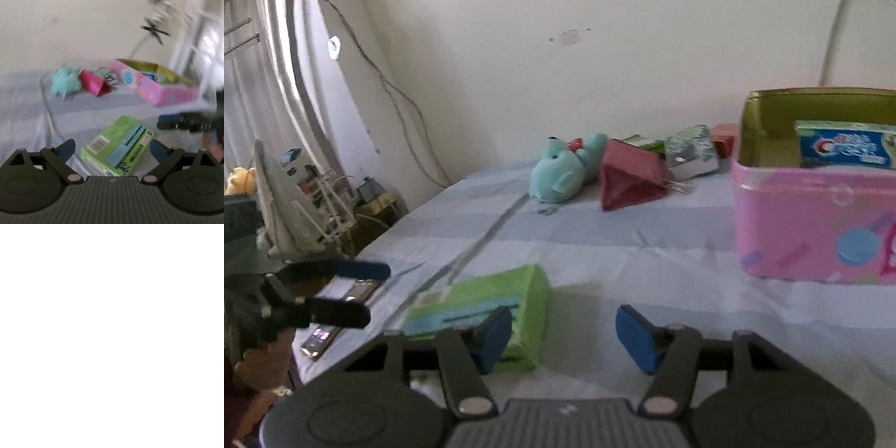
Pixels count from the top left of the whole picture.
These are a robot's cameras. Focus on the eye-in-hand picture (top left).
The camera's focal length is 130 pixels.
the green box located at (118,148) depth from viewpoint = 8 in
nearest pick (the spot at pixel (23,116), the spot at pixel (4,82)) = The spot at pixel (23,116)
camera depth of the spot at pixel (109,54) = 23 in
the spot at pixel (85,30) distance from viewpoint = 18 in
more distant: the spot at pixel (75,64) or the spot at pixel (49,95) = The spot at pixel (75,64)
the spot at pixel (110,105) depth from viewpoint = 14 in
